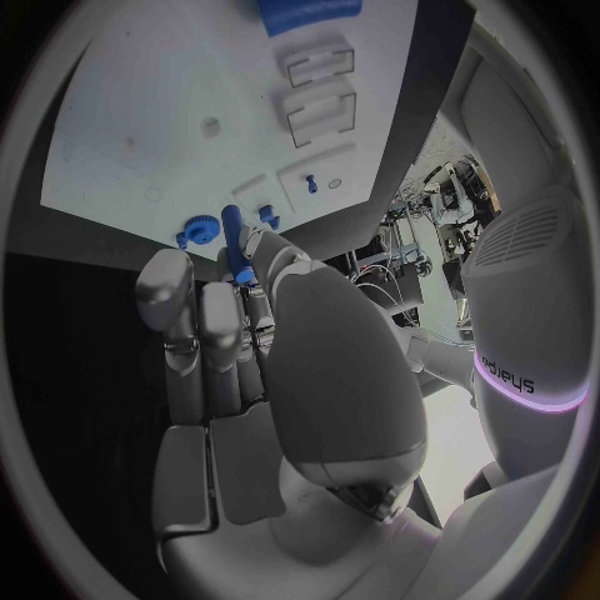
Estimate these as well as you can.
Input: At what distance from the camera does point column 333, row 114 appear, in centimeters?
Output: 12.1 centimeters.
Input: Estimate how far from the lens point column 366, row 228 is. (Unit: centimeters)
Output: 49.9 centimeters.
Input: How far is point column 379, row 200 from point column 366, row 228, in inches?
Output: 6.1 inches.
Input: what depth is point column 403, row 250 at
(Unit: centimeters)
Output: 128.9 centimeters.
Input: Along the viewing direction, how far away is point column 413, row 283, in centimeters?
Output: 135.1 centimeters.
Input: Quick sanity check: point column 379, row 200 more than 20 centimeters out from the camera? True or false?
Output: True.
